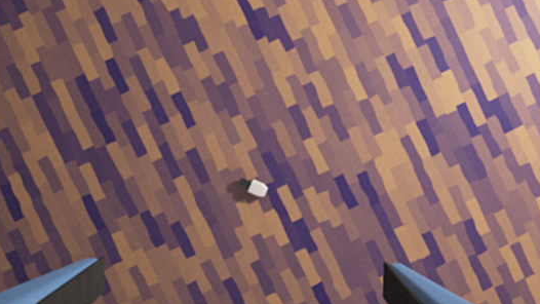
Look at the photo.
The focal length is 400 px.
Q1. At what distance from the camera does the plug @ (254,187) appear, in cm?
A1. That's 42.9 centimeters.

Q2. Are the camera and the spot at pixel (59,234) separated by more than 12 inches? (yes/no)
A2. Yes.

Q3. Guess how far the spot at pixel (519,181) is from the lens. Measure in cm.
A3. 44.0 centimeters.

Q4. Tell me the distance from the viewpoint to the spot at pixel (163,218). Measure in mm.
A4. The depth is 443 millimeters.

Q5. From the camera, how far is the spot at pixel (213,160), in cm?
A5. Approximately 44.1 centimeters.

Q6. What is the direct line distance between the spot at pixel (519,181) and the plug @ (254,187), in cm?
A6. It's about 29.9 centimeters.

